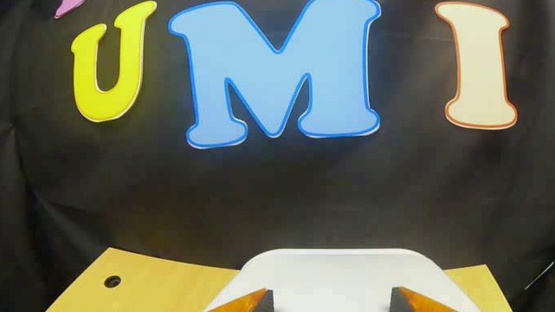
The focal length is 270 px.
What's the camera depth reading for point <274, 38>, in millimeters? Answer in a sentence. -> It's about 380 mm away.
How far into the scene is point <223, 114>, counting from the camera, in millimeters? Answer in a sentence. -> The camera is 433 mm from point <223, 114>.
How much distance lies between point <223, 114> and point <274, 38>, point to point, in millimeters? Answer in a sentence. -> They're about 165 mm apart.
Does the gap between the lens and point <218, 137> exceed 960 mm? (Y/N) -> N
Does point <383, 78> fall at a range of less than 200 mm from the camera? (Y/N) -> N
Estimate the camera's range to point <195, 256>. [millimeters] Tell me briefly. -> Looks like 578 mm.
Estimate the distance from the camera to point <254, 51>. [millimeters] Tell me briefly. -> About 389 mm from the camera.
